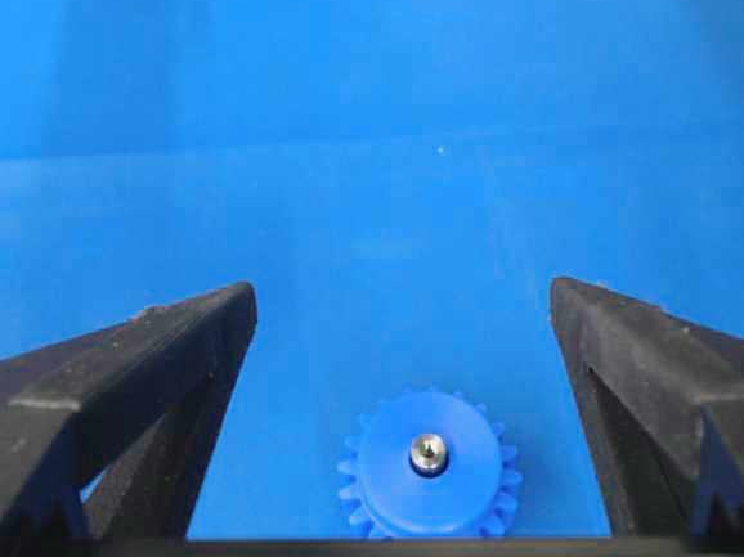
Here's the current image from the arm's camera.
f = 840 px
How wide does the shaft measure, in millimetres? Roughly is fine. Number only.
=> 12
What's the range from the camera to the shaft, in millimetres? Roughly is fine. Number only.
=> 276
